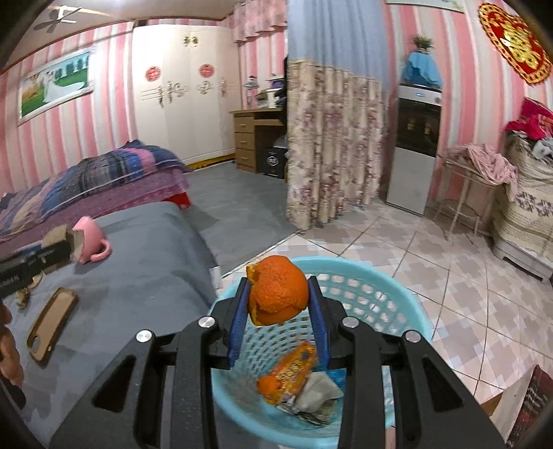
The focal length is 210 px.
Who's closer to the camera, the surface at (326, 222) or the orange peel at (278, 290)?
The orange peel at (278, 290)

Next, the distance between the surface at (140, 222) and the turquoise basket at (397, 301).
50.6 centimeters

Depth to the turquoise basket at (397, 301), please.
23.3 centimeters

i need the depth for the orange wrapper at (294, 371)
31.4 centimeters

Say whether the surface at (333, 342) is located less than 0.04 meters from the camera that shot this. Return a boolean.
False

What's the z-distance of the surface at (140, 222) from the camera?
40.6 centimeters

